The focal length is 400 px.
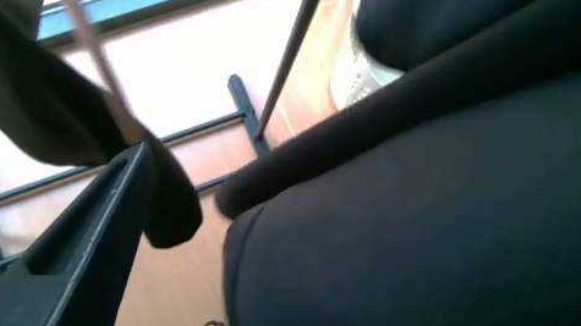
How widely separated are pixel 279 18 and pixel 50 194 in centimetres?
85.2

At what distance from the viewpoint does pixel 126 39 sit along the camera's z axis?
1.169m

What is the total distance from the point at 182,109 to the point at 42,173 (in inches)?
16.53

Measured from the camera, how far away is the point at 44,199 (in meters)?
1.044

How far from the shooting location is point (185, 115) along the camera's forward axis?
114.0 centimetres

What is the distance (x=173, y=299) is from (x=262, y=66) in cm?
72.0

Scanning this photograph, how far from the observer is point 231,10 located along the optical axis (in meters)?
1.256

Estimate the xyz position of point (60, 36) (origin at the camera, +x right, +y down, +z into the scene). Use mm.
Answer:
(-647, -358, 1098)

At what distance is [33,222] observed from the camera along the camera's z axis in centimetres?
102.4

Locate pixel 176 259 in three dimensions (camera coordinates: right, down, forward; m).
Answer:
(-0.307, 0.260, 1.059)

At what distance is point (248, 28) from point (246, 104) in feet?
0.879

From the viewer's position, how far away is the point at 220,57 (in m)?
1.207

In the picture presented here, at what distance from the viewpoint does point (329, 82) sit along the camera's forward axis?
123.4 centimetres

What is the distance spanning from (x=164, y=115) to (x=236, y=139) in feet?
0.710

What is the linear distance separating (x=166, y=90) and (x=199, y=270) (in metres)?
0.520

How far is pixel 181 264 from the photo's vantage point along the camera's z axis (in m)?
1.058

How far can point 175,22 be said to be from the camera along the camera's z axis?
1.212 metres

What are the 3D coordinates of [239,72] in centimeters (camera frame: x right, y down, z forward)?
(-15.6, -27.3, 120.5)
